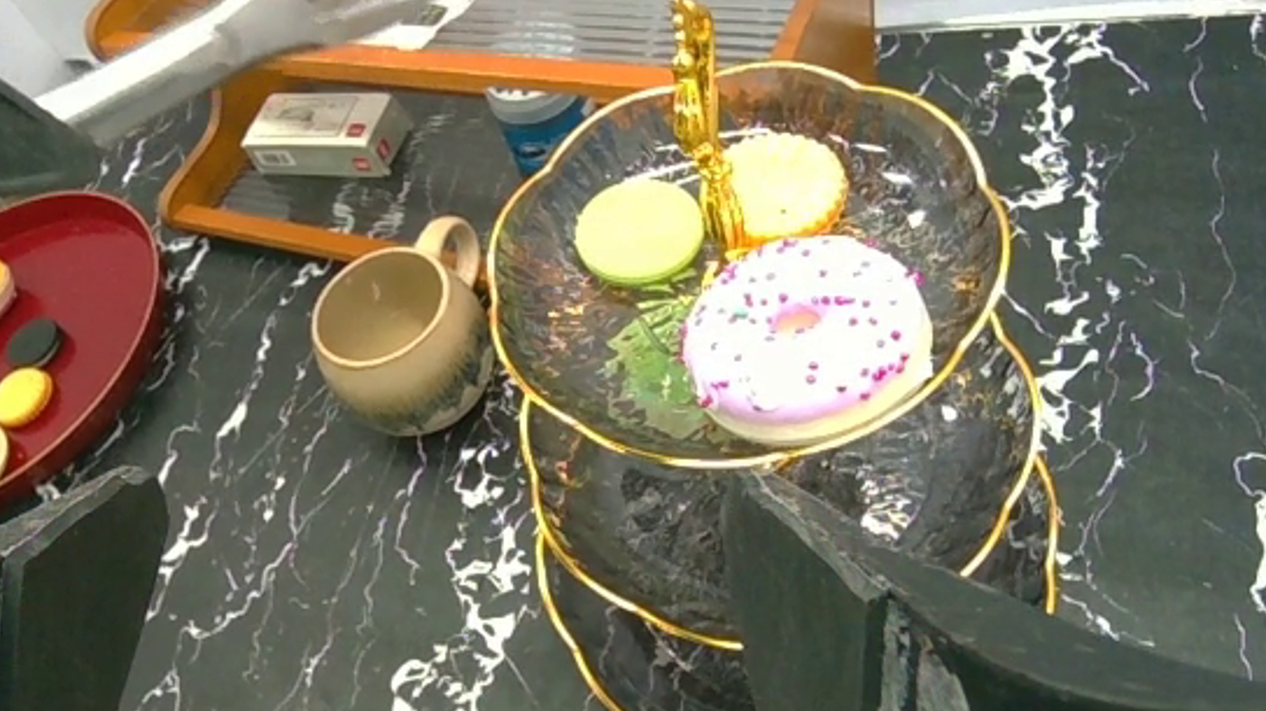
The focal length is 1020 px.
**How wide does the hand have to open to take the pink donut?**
The pink donut has a width of 65mm.

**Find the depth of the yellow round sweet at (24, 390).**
The yellow round sweet at (24, 390) sits 735mm from the camera.

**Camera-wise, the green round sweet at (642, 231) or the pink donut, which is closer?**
In the depth comparison of the green round sweet at (642, 231) and the pink donut, the closer one is the pink donut.

